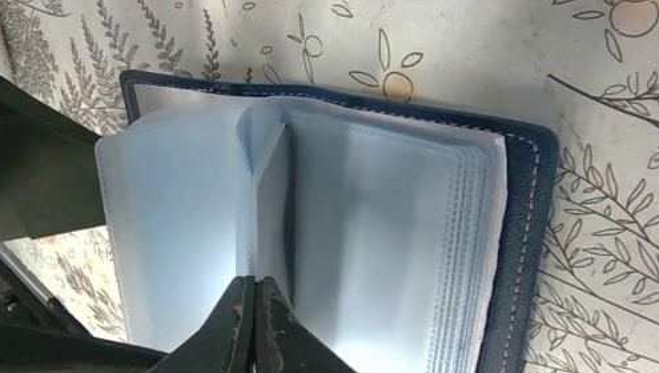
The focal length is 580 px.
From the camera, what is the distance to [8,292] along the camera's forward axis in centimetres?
42.1

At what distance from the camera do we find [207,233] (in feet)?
0.563

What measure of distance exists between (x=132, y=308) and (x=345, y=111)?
94mm

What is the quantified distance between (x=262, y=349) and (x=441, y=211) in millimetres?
82

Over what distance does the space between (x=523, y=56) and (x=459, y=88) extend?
1.8 cm

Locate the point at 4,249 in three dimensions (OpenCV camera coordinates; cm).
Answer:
(-27.1, 5.2, 44.8)

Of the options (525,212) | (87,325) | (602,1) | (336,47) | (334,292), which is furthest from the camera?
(87,325)

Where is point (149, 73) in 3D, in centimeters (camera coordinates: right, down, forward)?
(-7.5, -4.7, 23.5)

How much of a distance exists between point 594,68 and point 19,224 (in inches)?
7.41

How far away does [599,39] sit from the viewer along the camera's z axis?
131 mm

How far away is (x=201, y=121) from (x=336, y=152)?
1.64 inches

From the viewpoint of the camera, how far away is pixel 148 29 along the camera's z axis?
228 mm

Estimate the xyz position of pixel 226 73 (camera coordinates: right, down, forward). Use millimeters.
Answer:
(-37, -40, 207)

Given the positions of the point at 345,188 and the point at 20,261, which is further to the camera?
the point at 20,261

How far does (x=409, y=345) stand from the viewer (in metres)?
0.183

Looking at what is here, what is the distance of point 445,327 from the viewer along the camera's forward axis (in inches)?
6.79

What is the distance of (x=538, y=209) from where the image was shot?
0.489ft

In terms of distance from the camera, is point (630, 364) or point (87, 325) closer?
point (630, 364)

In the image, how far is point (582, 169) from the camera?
14.1 centimetres

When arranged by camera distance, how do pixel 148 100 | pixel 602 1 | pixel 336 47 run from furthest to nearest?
pixel 148 100 → pixel 336 47 → pixel 602 1

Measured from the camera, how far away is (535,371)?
0.164 meters

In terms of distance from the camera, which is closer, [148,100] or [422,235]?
[422,235]

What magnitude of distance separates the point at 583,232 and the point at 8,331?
0.443 feet
